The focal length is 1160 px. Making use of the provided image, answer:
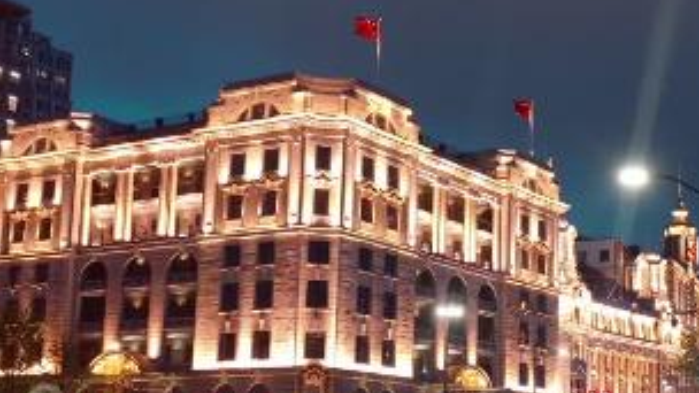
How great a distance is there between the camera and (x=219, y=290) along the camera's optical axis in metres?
81.6

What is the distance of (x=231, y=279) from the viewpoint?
8112 cm

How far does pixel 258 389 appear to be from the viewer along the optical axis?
77.5 m

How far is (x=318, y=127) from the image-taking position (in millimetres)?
79062

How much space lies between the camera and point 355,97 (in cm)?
8051

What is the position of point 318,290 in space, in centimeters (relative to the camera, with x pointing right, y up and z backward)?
(-201, -627, -7730)

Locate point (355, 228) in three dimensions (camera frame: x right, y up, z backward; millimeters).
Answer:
(434, -2198, -78930)

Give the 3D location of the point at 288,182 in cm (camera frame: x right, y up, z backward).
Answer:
(-400, 89, -7929)

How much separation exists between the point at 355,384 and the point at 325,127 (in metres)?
17.4

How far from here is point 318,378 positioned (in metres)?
75.0

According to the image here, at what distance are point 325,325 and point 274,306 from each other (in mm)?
3809

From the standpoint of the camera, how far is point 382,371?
7925cm

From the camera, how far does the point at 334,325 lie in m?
76.6

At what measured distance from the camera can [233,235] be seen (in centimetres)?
8161
